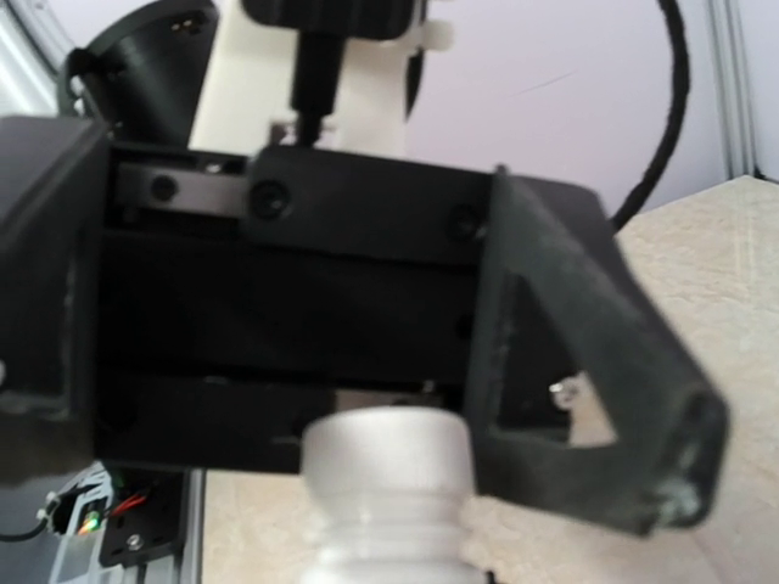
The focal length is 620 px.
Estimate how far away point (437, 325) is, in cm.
12.6
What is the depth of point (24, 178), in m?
0.074
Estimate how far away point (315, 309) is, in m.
0.121
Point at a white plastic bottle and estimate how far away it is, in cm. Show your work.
Position in the image: (384, 487)
Edges: (310, 495), (472, 495)
Span in the image = 472 - 310 = 162 px
True span ~ 2.2 cm
Depth = focal length * true span / span in the image = 620 * 2.2 / 162 = 8.4 cm
